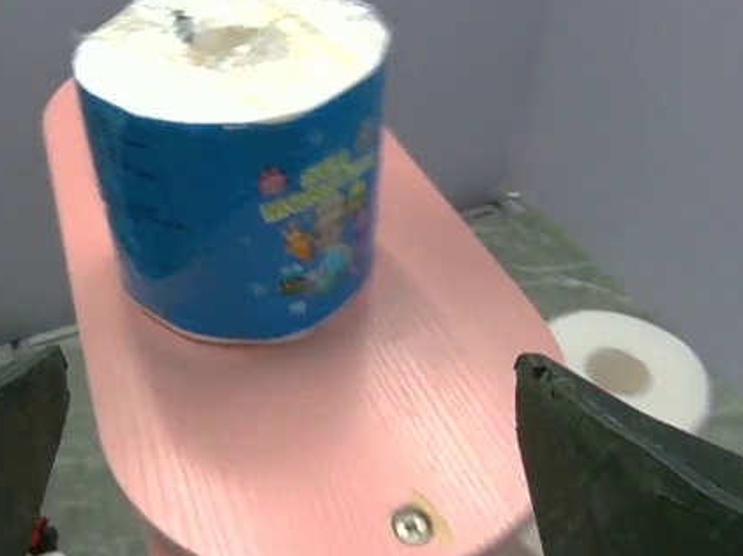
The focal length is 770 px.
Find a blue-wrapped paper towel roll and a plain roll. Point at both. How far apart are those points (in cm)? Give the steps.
Blue-wrapped paper towel roll: at (230, 73), depth ≈ 25.5 cm
Plain roll: at (625, 353), depth ≈ 48.9 cm
Gap in the image plane ≈ 25.7 cm
Depth gap = 48.9 - 25.5 = 23.4 cm
Total distance = √(gap in the image plane² + depth gap²) = √(25.7² + 23.4²) = 34.8 cm
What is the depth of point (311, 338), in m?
0.304
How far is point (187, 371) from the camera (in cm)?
29.2
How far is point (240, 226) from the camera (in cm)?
25.9
